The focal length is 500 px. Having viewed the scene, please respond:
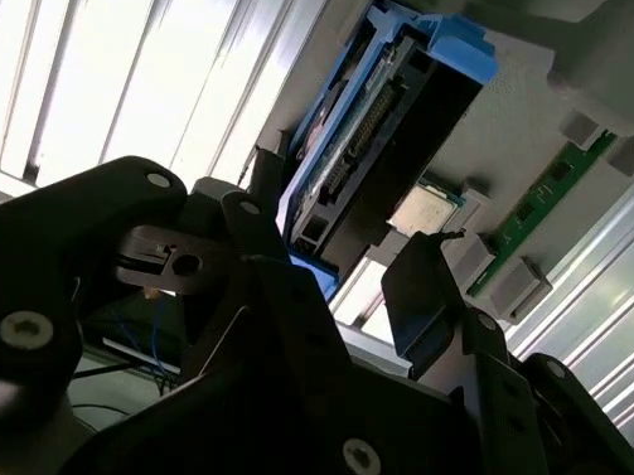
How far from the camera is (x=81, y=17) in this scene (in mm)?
260

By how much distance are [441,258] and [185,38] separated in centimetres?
19.8

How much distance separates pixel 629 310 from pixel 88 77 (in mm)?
380

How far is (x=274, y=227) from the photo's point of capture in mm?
111

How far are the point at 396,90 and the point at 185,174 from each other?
200 millimetres

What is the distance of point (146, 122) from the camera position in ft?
0.946

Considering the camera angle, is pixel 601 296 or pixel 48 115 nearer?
pixel 48 115

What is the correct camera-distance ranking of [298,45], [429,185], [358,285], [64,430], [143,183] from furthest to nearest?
1. [358,285]
2. [429,185]
3. [298,45]
4. [143,183]
5. [64,430]

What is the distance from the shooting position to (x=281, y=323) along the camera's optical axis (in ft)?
0.262

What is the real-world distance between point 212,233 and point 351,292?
0.247 m

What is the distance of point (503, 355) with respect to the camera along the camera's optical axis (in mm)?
110

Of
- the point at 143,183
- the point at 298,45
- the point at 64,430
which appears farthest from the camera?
the point at 298,45

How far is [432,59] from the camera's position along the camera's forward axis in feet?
0.417

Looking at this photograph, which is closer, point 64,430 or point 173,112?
point 64,430

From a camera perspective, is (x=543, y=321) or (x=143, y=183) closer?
(x=143, y=183)

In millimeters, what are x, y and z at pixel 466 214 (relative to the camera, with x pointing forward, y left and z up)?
(299, -89, 13)

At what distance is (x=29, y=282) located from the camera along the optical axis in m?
0.069

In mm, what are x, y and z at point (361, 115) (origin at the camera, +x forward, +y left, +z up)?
(142, -12, 34)

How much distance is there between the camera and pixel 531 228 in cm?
28.3

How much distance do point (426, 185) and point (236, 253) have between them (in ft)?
0.680

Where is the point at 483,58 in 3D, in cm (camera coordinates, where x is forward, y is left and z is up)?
(11.7, -3.8, 4.1)

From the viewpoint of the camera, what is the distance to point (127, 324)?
1.313 meters

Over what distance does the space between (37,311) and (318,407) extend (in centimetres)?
4.0
